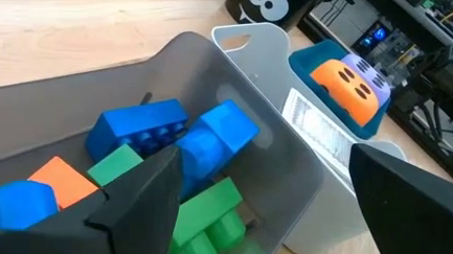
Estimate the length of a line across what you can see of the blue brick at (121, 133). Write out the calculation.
Real size ≈ 6.7 cm
Opposite edges: (86, 140), (185, 123)
Size in pixels = √((185 - 86)² + (140 - 123)²) = 100 px
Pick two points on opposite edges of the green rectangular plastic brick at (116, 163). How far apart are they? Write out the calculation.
Real size ≈ 2.7 cm
Opposite edges: (93, 179), (134, 152)
Size in pixels = √((134 - 93)² + (179 - 152)²) = 49 px
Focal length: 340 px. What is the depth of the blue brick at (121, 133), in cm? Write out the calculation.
Distance = focal length × real size / size in pixels = 340 × 6.7 / 100 = 22.8 cm
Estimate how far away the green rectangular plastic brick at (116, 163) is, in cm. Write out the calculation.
Distance = focal length × real size / size in pixels = 340 × 2.7 / 49 = 18.7 cm
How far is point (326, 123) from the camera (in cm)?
32.5
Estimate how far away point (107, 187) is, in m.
0.075
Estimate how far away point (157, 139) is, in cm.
23.4
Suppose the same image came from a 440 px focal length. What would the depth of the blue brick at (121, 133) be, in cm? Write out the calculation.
Distance = focal length × real size / size in pixels = 440 × 6.7 / 100 = 29.5 cm
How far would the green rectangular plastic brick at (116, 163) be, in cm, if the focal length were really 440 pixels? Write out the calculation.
Distance = focal length × real size / size in pixels = 440 × 2.7 / 49 = 24.2 cm
